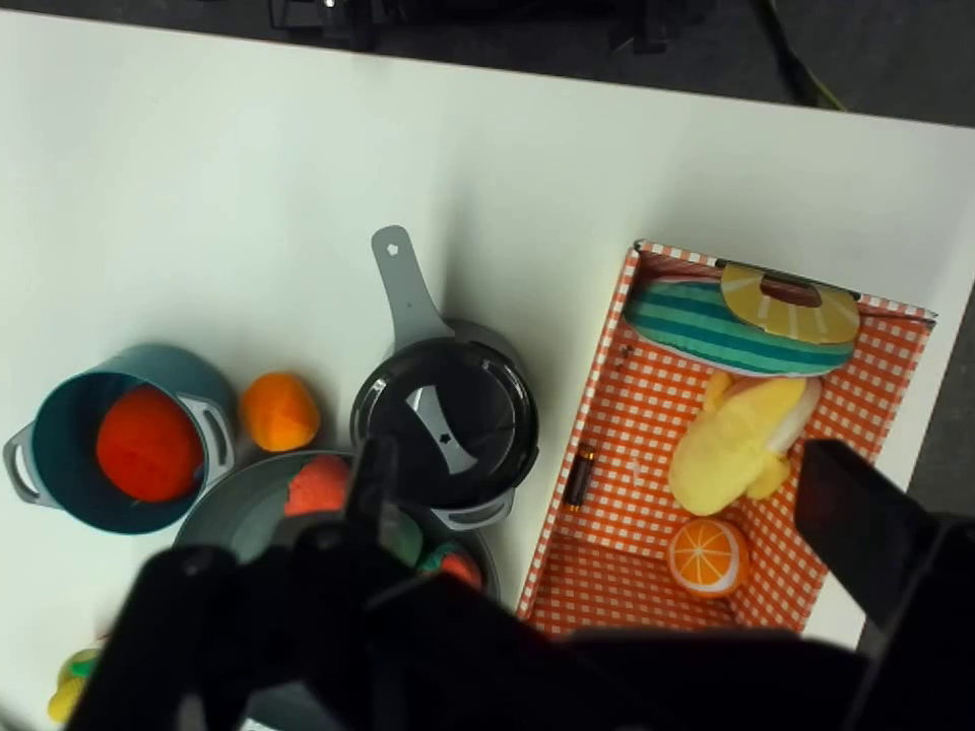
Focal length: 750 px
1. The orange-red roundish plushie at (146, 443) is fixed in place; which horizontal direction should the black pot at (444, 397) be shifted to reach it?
Left.
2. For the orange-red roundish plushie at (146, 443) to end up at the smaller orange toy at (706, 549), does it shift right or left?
Right.
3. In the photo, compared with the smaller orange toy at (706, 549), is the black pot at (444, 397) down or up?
Up.
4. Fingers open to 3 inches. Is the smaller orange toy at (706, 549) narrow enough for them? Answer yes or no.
Yes.
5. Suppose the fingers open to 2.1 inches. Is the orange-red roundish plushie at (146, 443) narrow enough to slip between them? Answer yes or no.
No.
